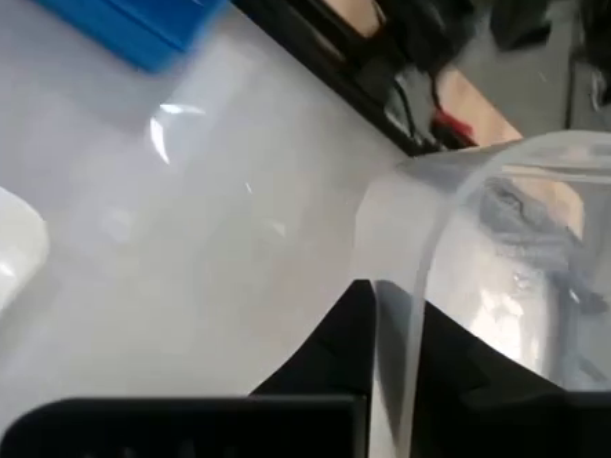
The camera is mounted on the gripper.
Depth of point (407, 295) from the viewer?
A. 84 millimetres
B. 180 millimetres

A

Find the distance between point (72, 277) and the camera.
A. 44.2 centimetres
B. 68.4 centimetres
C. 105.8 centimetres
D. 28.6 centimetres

D

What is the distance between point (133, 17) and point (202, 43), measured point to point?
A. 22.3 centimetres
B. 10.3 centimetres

B

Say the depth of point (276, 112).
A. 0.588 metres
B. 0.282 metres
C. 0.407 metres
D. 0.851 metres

C

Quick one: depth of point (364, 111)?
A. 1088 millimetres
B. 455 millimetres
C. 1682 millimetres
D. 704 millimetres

B

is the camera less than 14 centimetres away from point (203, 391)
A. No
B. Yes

A

